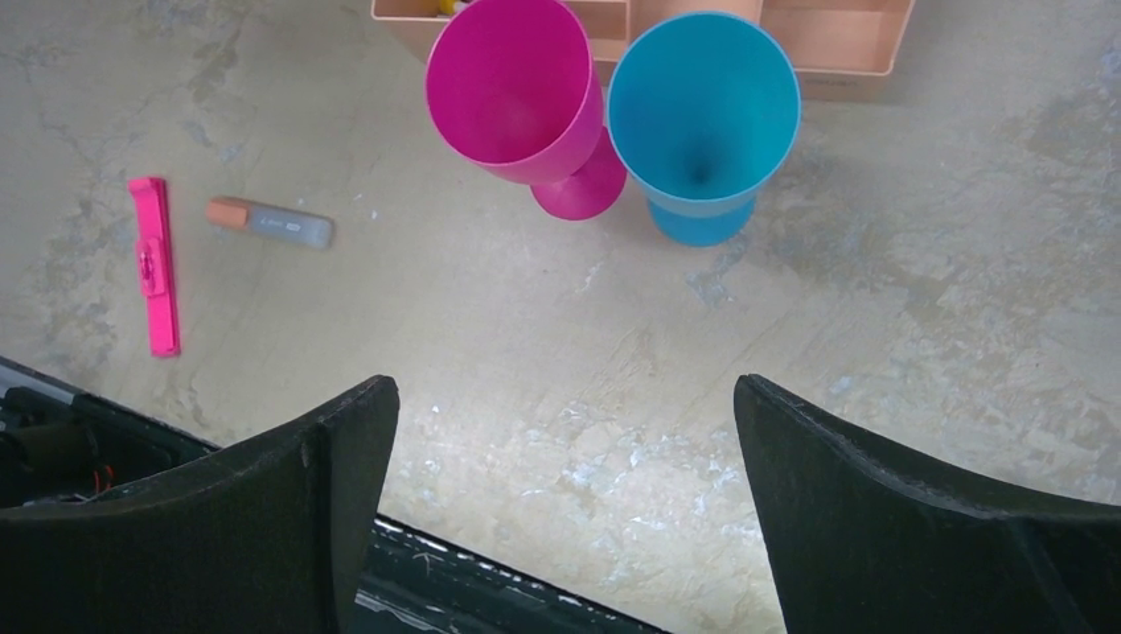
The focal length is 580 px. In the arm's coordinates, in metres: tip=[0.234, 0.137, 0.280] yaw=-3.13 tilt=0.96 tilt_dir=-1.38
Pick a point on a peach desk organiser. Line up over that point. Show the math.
Peach desk organiser: at (838, 36)
Going straight down, the gripper lands at: (661, 364)
Gap right in the picture ≈ 0.123 m
Gap up in the picture ≈ 0.224 m
Picture right, in the arm's axes = (cos(yaw), sin(yaw)) = (cos(-3.13), sin(-3.13)) = (-1.000, -0.012)
Picture up, in the arm's axes = (-sin(yaw), cos(yaw)) = (0.012, -1.000)
Move = gap right · picture right + gap up · picture up = 0.123 · (-1.000, -0.012) + 0.224 · (0.012, -1.000) = (-0.120, -0.225) m
New position = tip + move = (0.234, 0.137) + (-0.120, -0.225) = (0.114, -0.088) m
Length of the move = √((-0.120)² + (-0.225)²) = 0.255 m
Lined up before the move (within 0.02 m)? 0.255 ≥ 0.02, so no
